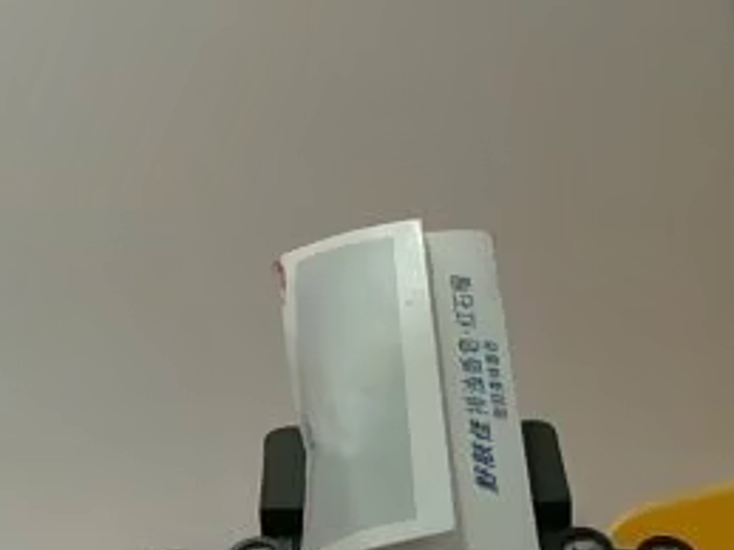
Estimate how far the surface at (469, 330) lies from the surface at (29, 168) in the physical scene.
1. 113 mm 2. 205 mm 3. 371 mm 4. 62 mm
3
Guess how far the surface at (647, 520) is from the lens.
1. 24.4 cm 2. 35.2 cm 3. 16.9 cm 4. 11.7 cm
2
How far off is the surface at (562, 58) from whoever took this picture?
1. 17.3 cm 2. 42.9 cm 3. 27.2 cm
2
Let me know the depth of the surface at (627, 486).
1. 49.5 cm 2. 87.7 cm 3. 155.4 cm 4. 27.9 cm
1
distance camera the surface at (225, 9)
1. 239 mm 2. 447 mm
2
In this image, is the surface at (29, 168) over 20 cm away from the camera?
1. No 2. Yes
2
